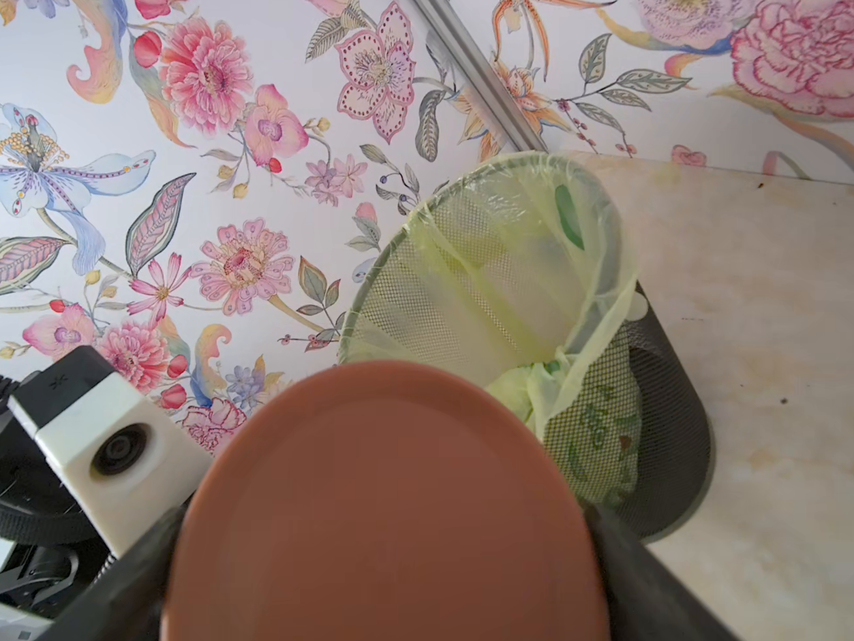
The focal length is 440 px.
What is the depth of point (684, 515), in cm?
36.7
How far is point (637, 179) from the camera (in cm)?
59.8
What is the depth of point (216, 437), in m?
0.77
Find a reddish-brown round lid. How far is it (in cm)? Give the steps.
Position in the image: (386, 562)
Opposite edges: (182, 529), (586, 529)
Apparent size = 586 − 182 = 404 px
Real size ≈ 7.5 cm
Depth = focal length × real size ÷ apparent size = 440 × 7.5 ÷ 404 = 8.2 cm
